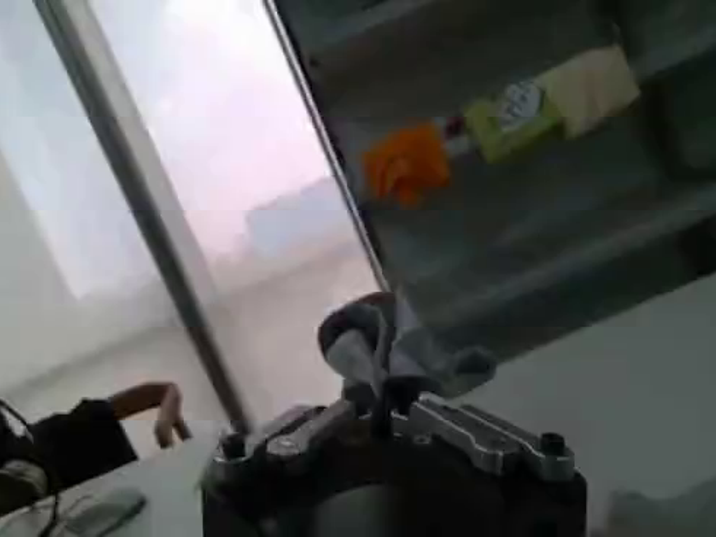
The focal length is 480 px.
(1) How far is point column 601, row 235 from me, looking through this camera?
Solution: 1.20 metres
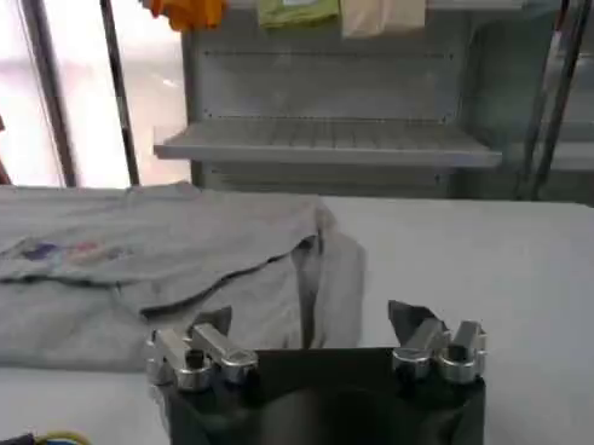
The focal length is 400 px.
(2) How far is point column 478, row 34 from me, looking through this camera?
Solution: 1.20 metres
